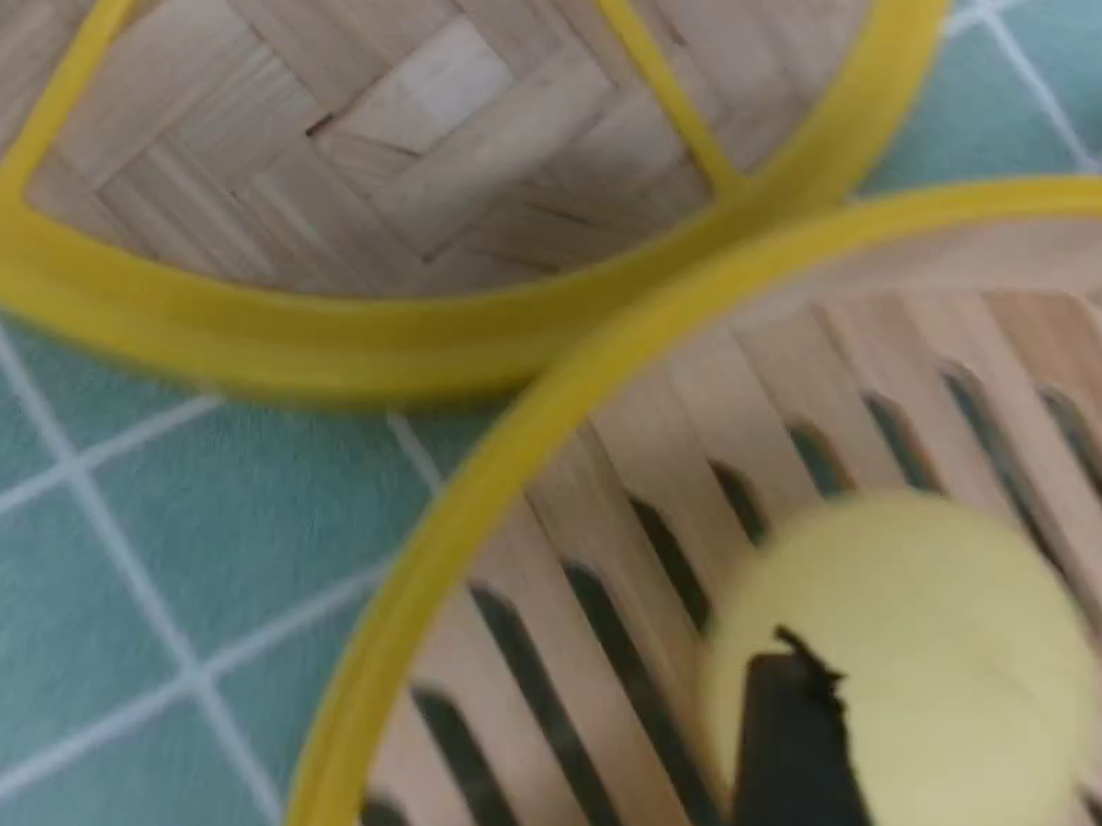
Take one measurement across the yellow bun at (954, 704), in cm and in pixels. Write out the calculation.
Actual size ≈ 4.7 cm
Endpoints: (736, 579), (1079, 776)
Size in pixels = √((1079 - 736)² + (776 - 579)²) = 396 px
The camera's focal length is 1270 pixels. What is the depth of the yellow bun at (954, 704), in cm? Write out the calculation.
Depth = focal length · actual size / size in pixels = 1270 · 4.7 / 396 = 15.1 cm
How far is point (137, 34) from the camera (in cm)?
19.0
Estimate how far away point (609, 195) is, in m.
0.204
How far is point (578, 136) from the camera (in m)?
0.203
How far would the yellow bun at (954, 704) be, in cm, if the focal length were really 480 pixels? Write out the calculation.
Depth = focal length · actual size / size in pixels = 480 · 4.7 / 396 = 5.7 cm
